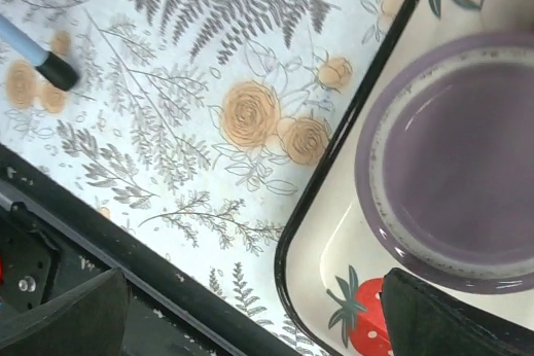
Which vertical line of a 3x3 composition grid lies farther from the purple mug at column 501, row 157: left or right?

left

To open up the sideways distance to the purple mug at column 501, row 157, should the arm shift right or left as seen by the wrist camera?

left

